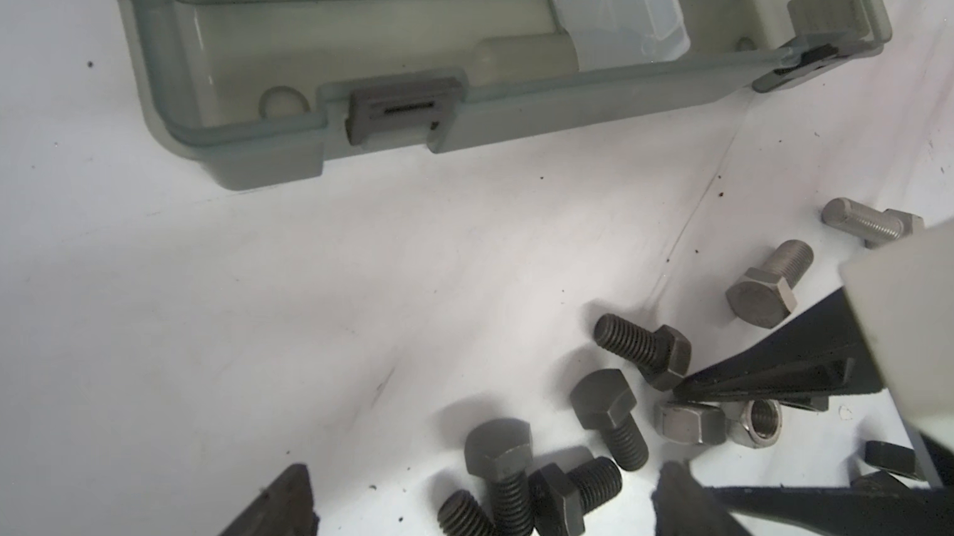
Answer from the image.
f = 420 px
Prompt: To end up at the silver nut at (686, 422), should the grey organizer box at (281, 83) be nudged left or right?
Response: Right

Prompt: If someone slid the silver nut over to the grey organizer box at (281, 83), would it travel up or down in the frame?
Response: Up

